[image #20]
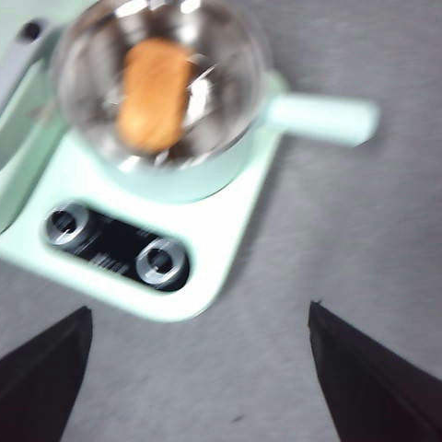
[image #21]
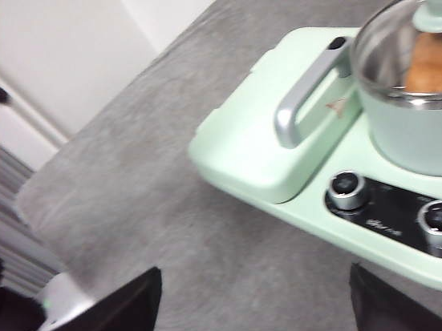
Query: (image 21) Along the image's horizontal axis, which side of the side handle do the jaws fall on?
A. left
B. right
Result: A
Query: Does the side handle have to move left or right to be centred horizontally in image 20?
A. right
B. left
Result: A
